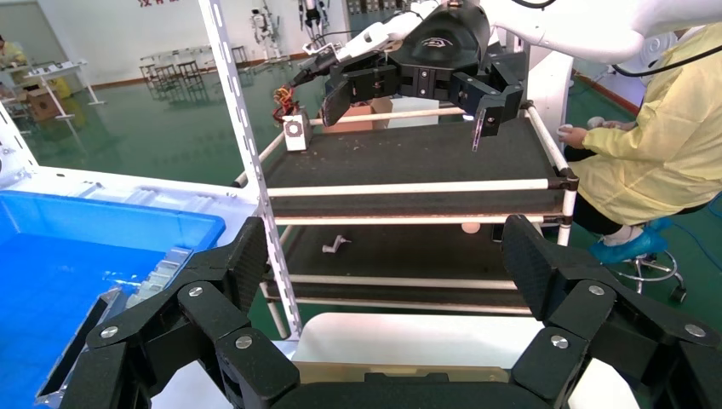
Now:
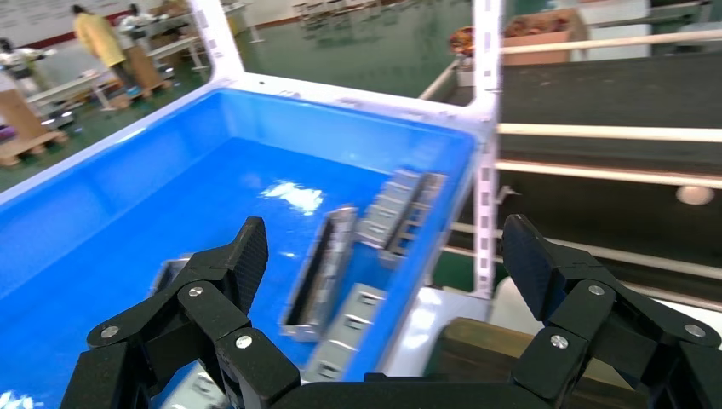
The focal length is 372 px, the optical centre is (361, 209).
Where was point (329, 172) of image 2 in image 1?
[113, 257]
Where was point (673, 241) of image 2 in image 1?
[460, 264]
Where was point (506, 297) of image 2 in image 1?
[305, 335]
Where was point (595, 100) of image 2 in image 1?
[387, 162]
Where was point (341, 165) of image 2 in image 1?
[128, 249]
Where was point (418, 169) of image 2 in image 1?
[189, 247]
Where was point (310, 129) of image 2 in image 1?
[95, 222]
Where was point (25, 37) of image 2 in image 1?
out of view
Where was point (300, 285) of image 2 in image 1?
[60, 359]
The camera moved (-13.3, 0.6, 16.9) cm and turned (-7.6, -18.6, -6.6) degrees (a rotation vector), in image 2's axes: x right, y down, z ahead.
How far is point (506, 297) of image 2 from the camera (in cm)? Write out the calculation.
In image 1: (305, 335)
Lens distortion: small
Corrected for the turn = (305, 335) rotated by (7.6, 18.6, 6.6) degrees = (416, 282)
Parallax in x = 416 − 506 = -90 px
Pixels from centre = 416 − 361 = 55 px
Depth = (focal length × move right − pixels from centre × move ahead) / parallax = (372 × (-13.3) − 55 × 16.9) / (-90) = (-4947.6 − 929.5) / (-90) = -5877.1 / (-90) = 65.3 cm
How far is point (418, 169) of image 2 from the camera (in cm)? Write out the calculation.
In image 1: (189, 247)
Lens distortion: small
Corrected for the turn = (189, 247) rotated by (7.6, 18.6, 6.6) degrees = (320, 184)
Parallax in x = 320 − 418 = -98 px
Pixels from centre = 320 − 361 = -41 px
Depth = (focal length × move right − pixels from centre × move ahead) / parallax = (372 × (-13.3) − (-41) × 16.9) / (-98) = (-4947.6 − (-692.9)) / (-98) = -4254.7 / (-98) = 43.4 cm
